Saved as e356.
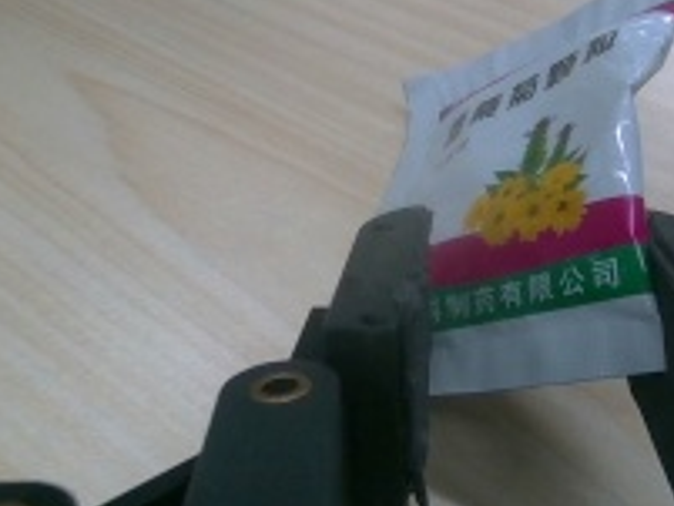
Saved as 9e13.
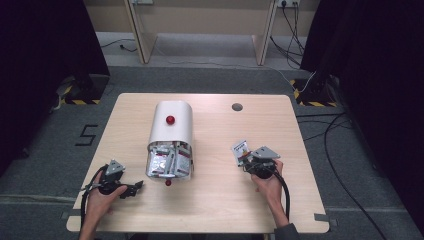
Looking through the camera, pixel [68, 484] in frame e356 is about 0.127 m away.
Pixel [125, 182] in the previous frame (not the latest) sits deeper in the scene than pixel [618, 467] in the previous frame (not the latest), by 0.042 m.
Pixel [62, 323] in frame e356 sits 0.144 m from the camera.
